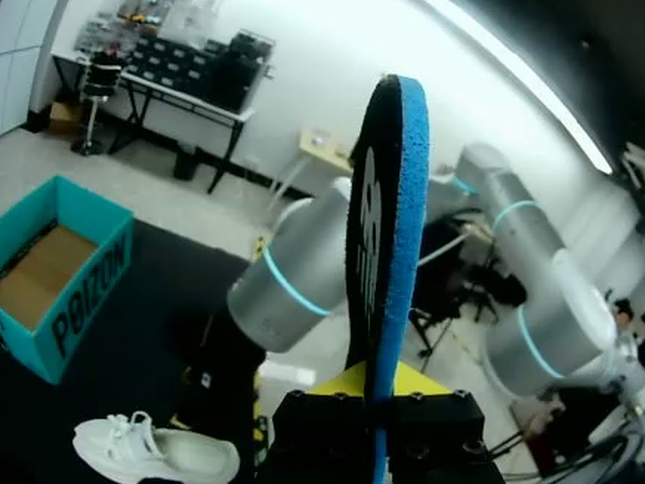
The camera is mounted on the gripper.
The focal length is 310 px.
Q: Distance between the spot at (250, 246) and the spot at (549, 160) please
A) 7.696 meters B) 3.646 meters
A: B)
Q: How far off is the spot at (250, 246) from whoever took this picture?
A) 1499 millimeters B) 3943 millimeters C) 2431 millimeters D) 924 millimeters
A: C)
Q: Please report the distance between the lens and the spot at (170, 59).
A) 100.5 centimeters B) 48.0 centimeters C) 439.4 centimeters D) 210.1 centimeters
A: D)
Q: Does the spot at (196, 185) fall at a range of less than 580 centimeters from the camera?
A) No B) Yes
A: B)
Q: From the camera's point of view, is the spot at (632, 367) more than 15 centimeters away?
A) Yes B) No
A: A)
